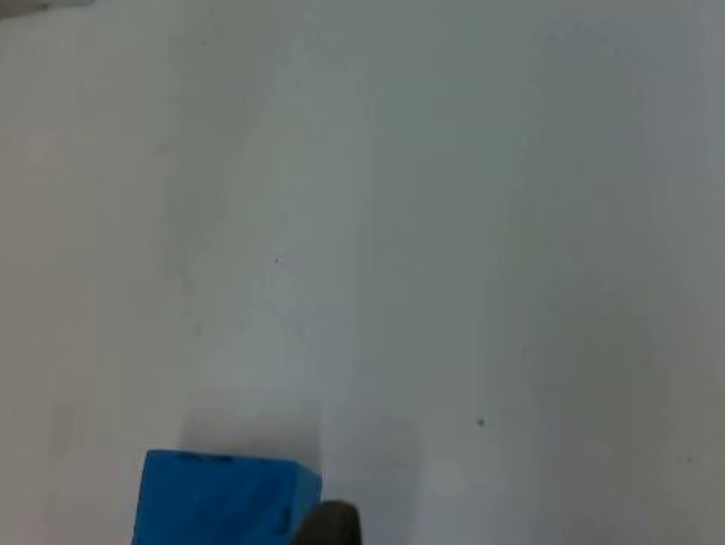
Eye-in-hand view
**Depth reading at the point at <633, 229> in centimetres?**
~36.8 cm.

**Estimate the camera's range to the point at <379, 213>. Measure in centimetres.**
~38.2 cm.

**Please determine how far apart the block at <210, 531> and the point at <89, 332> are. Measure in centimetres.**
~11.2 cm.

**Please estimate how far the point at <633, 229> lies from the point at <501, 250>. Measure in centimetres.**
~5.0 cm.

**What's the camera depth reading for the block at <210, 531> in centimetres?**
~30.2 cm.

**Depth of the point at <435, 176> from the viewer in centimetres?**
~38.4 cm.

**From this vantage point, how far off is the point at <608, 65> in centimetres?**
~39.1 cm.

